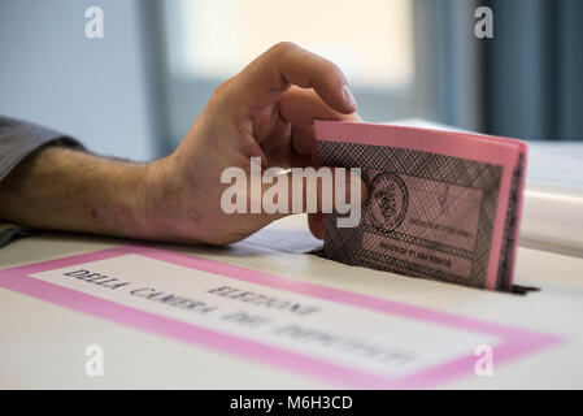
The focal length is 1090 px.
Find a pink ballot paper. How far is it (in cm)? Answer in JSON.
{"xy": [430, 202], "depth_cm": 58.9}
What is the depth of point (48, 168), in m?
0.772
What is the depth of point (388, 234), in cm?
61.3
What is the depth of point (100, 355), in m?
0.507
